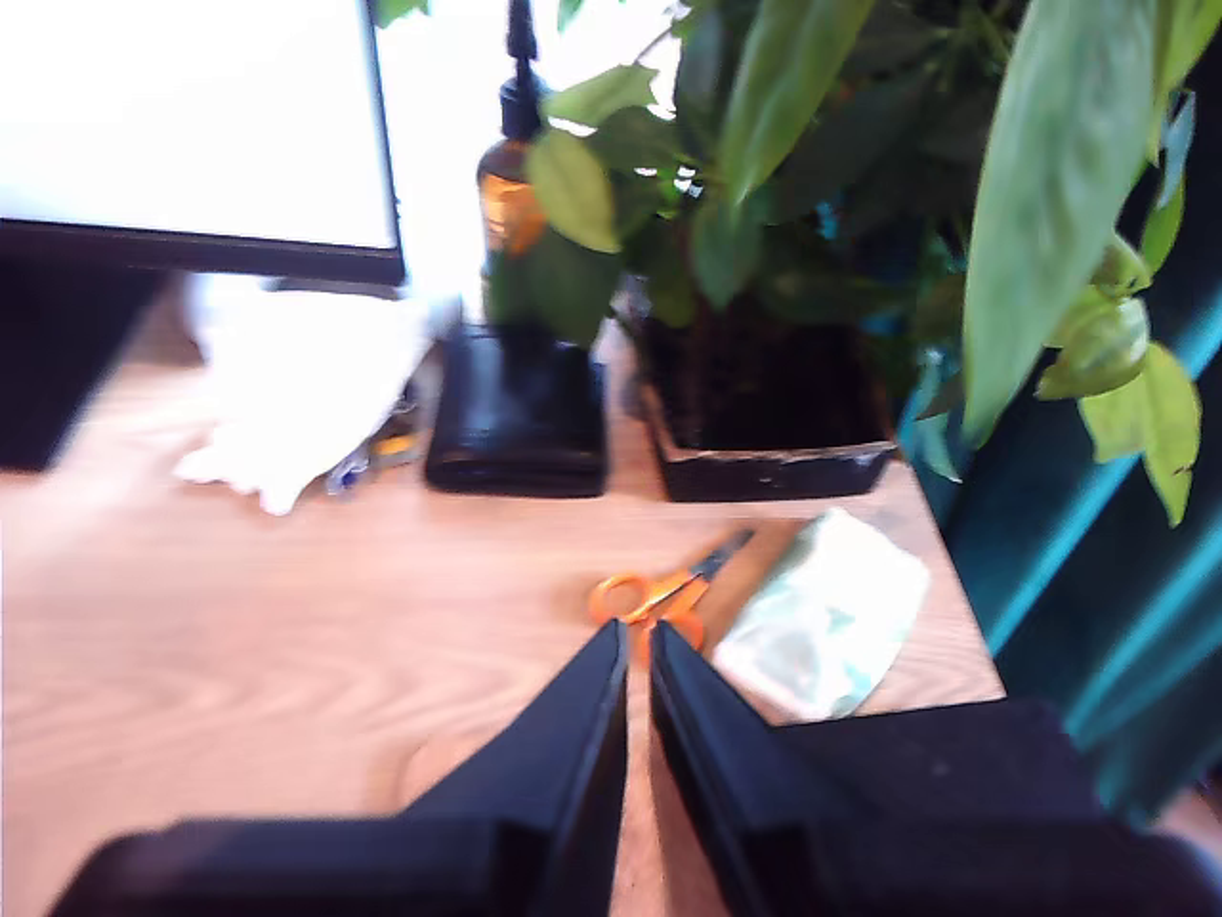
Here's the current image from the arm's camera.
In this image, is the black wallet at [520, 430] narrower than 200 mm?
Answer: yes
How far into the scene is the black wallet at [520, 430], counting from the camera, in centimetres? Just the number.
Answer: 45.1
